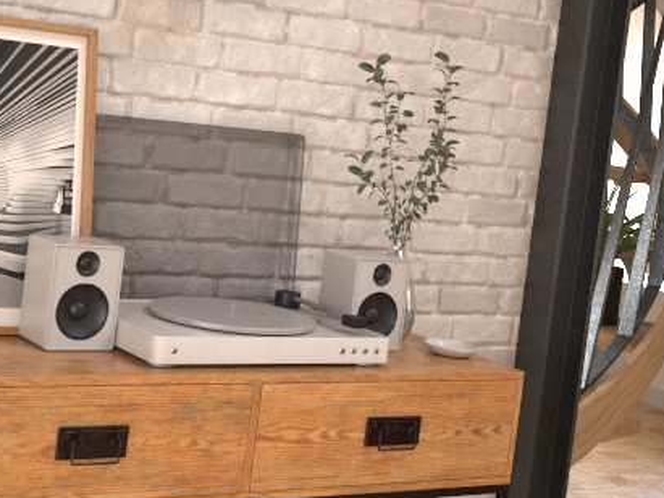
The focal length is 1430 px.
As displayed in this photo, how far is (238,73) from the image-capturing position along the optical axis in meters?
2.95

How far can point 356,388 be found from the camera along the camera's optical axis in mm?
2675

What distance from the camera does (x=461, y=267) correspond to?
3377 mm

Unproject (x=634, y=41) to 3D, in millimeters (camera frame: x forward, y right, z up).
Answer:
(8438, 1783, 1227)

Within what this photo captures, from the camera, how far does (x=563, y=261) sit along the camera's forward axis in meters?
3.50

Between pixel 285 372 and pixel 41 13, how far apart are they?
82 centimetres

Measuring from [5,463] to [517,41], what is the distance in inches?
65.3

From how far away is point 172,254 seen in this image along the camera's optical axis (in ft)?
9.50

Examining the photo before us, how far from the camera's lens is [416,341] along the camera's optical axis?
3.10 meters

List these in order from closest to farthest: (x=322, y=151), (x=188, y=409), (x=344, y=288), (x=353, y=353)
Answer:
(x=188, y=409) → (x=353, y=353) → (x=344, y=288) → (x=322, y=151)

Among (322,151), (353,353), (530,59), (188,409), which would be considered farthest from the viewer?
(530,59)

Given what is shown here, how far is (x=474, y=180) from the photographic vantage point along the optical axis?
336 centimetres

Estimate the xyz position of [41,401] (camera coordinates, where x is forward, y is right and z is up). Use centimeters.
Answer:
(232, -47, -25)

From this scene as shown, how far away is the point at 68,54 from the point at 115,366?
2.05 ft

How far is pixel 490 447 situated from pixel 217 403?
25.7 inches

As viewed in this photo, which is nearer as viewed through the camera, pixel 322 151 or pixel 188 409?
pixel 188 409

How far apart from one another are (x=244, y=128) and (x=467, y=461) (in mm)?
806

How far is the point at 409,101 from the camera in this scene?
3.21m

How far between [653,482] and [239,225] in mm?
3693

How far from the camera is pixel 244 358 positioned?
257 centimetres

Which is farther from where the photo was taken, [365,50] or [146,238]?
[365,50]

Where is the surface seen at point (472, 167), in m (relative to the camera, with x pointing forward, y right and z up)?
(3.35, 0.33, 0.19)

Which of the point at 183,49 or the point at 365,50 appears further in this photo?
the point at 365,50
